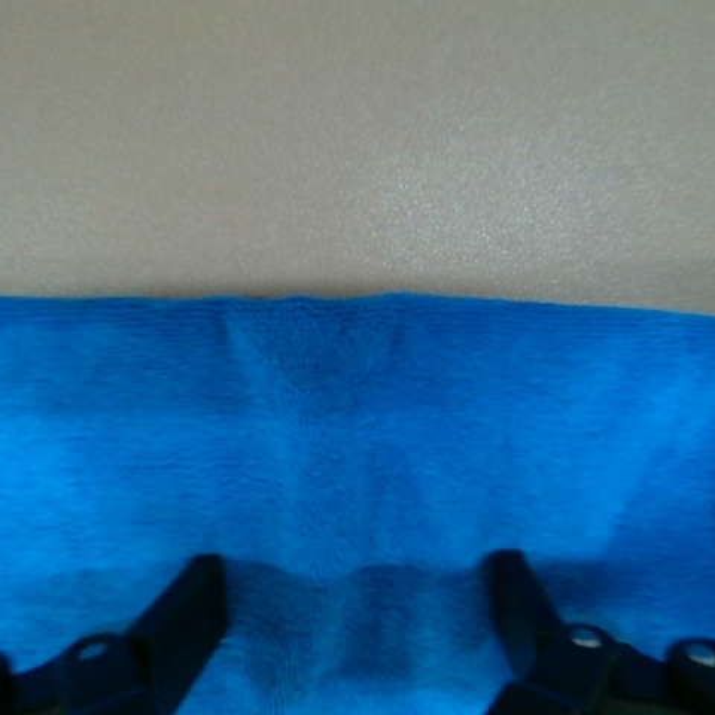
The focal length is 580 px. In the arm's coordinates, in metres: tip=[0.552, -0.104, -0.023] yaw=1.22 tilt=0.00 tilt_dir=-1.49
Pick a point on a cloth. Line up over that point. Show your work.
Cloth: pixel (364, 419)
Spot straight below the gripper: (358, 569)
Offset right in the picture ≈ 0.004 m
Offset up in the picture ≈ 0.048 m
Picture right, in the arm's axes = (cos(yaw), sin(yaw)) = (cos(1.22), sin(1.22)) = (0.344, 0.939)
Picture up, in the arm's axes = (-sin(yaw), cos(yaw)) = (-0.939, 0.344)
Move = offset right × picture right + offset up × picture up = 0.004 × (0.344, 0.939) + 0.048 × (-0.939, 0.344) = (-0.044, 0.020) m
Goal = tip + move = (0.552, -0.104) + (-0.044, 0.020) = (0.508, -0.084) m
Distance to move = √((-0.044)² + 0.020²) = 0.048 m
Already lined up (within 0.02 m)? 0.048 ≥ 0.02, so no
